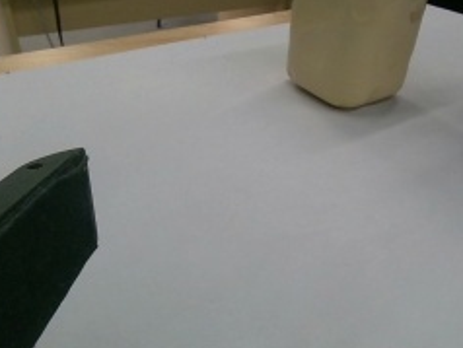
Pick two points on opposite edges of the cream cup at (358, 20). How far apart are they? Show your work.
Physical size ≈ 10.3 cm
Endpoints: (291, 2), (417, 37)
Apparent size = sqrt((417 - 291)^2 + (37 - 2)^2) = 131 px
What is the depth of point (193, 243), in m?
0.217
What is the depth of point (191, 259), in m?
0.208
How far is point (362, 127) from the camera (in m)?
0.325
